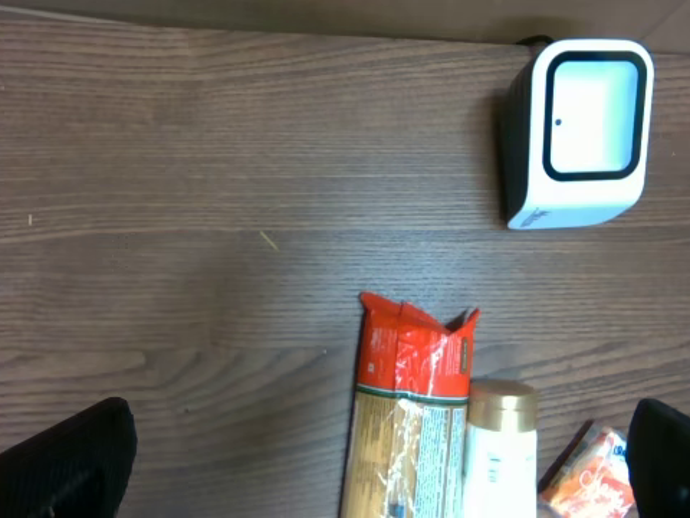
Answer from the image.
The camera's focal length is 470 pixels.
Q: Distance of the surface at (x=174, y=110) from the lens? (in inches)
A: 14.7 inches
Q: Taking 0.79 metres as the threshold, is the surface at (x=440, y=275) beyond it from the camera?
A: No
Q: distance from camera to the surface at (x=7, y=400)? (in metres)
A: 0.340 metres
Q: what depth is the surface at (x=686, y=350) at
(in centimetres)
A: 36.9 centimetres
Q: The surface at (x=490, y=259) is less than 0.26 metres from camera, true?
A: No
